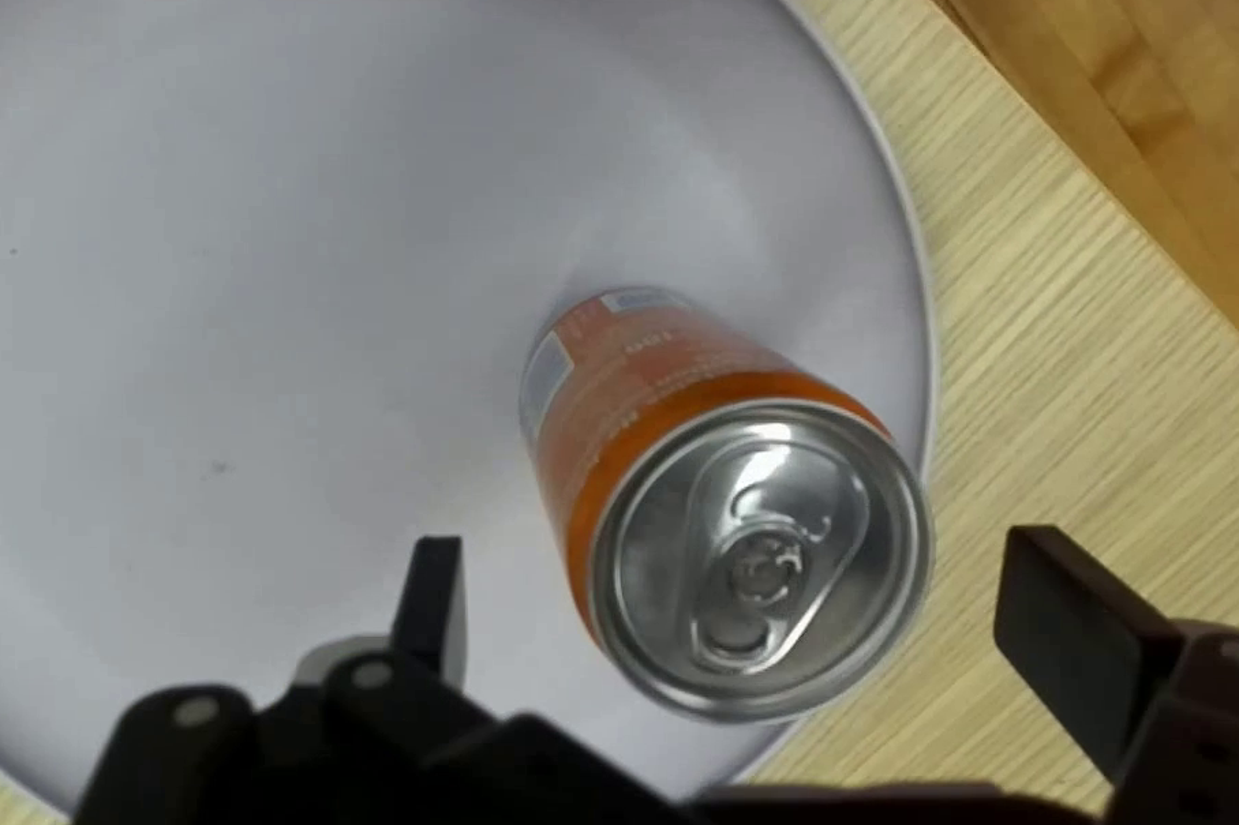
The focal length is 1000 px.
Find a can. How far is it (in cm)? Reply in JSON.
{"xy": [603, 390], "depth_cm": 17.2}
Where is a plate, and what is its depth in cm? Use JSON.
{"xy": [142, 321], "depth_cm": 23.5}
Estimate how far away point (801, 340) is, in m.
0.246
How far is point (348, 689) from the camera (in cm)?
10.9
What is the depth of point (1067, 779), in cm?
29.9
